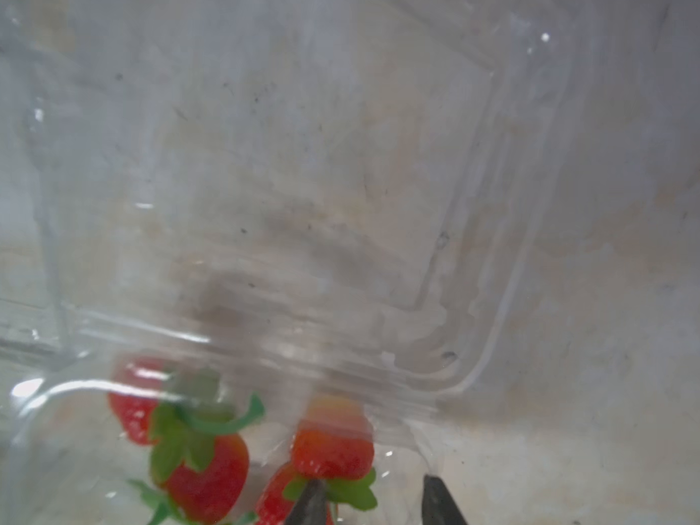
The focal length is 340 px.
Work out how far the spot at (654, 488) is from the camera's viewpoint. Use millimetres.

110

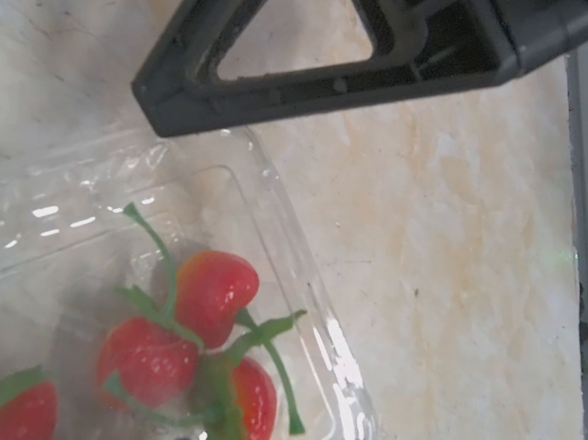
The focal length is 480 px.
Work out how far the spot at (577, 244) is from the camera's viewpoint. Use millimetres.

272

